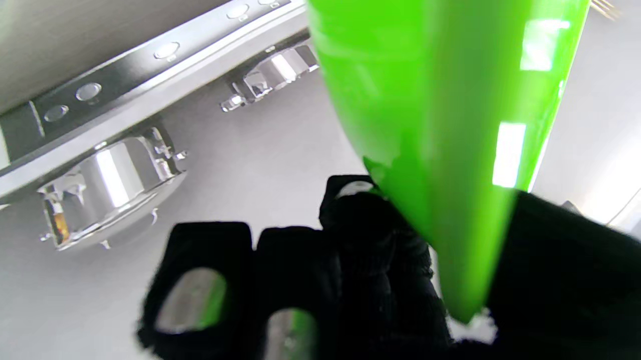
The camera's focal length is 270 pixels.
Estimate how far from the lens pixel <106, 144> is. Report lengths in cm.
30.5

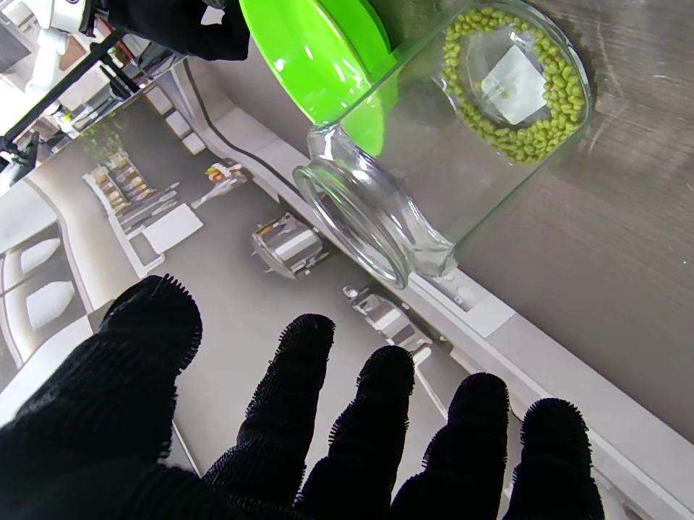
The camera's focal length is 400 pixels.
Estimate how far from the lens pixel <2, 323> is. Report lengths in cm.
72.1

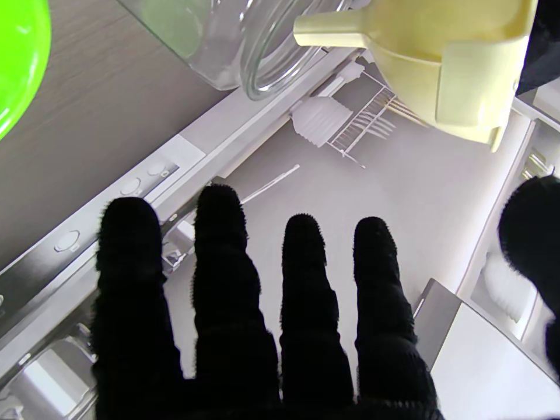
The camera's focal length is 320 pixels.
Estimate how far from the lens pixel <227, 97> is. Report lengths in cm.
52.7

